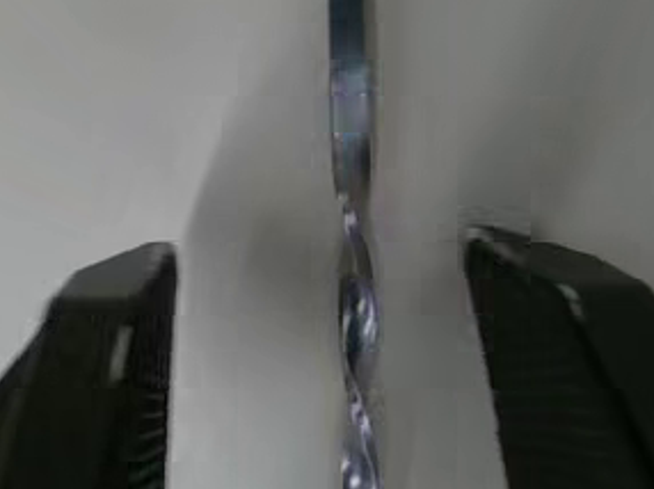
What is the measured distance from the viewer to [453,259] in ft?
0.339

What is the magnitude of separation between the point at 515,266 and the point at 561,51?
0.026 m

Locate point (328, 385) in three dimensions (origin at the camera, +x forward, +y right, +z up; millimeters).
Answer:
(107, 0, -16)

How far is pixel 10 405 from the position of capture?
0.067 metres

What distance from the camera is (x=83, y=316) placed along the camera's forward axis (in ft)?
0.242

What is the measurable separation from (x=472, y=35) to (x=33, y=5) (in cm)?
5.3

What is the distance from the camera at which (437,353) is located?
105 mm

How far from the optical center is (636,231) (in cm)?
10.0

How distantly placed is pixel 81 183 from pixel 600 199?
0.198 ft

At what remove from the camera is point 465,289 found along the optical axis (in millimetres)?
104

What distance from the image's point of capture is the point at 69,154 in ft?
0.358

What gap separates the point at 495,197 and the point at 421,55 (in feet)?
0.058

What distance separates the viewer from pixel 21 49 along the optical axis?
0.108 meters

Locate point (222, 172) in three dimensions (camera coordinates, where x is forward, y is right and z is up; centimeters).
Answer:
(10.6, -1.2, 0.8)

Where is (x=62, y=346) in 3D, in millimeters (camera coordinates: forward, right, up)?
(71, -21, -8)

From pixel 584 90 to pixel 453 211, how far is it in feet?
0.062

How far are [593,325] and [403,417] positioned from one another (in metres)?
0.038

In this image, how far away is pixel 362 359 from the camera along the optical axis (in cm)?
10.6
